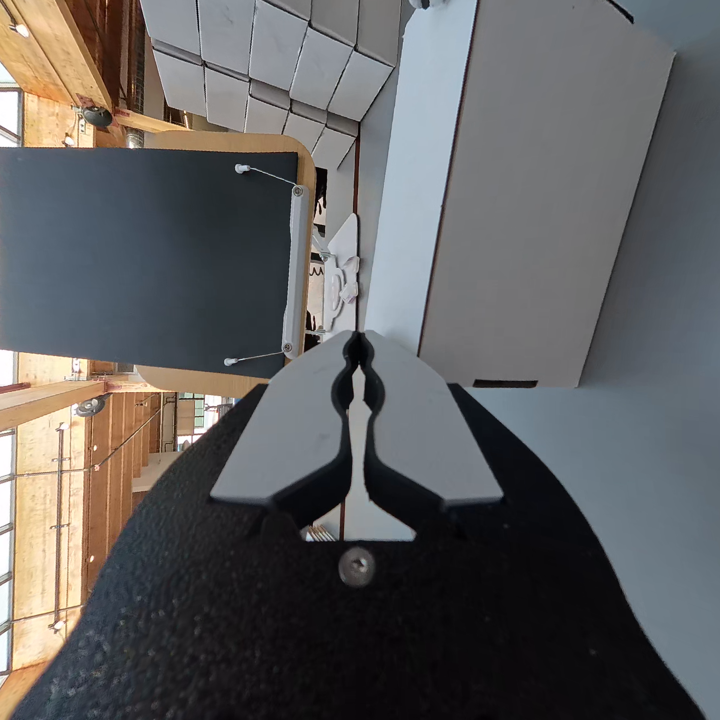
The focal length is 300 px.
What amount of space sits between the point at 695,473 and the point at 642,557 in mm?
46

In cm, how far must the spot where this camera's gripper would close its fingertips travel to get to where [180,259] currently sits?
37.2

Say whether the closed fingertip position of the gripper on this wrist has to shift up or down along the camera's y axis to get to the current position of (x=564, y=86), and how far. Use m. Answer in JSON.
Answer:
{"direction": "up", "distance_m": 0.091}

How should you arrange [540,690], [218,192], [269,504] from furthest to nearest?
[218,192]
[269,504]
[540,690]

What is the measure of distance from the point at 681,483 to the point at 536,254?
0.365ft

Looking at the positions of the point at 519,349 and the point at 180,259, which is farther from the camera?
the point at 180,259

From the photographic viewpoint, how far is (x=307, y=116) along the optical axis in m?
0.44

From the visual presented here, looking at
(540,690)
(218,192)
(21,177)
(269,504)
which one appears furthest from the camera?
(21,177)

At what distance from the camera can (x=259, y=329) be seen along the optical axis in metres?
0.40

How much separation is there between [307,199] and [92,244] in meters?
0.31

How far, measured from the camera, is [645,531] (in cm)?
13.3

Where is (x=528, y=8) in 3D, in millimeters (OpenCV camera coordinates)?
(56, -117, 101)

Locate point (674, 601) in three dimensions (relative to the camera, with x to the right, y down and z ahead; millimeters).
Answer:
(129, 99, 124)

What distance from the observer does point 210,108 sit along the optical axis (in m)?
0.45

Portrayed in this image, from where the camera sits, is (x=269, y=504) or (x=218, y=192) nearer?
(x=269, y=504)

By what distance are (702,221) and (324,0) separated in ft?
1.39

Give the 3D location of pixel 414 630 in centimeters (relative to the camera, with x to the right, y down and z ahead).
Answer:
(0.8, 3.8, 4.2)

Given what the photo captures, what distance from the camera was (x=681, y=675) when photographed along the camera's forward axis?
121 mm

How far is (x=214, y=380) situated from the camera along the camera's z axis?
410 millimetres

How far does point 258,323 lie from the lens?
1.297 ft

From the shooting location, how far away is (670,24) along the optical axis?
133 mm

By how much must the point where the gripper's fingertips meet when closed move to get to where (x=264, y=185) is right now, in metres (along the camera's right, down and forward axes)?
(-0.120, -0.210, 0.240)

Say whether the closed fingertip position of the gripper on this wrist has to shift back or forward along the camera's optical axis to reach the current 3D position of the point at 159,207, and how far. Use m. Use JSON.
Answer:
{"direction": "forward", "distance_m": 0.257}

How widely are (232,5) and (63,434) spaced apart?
22.473 ft

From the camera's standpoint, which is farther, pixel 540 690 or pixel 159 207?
pixel 159 207

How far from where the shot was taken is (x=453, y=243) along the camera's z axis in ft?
0.37

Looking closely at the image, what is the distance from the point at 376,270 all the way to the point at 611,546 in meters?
0.18
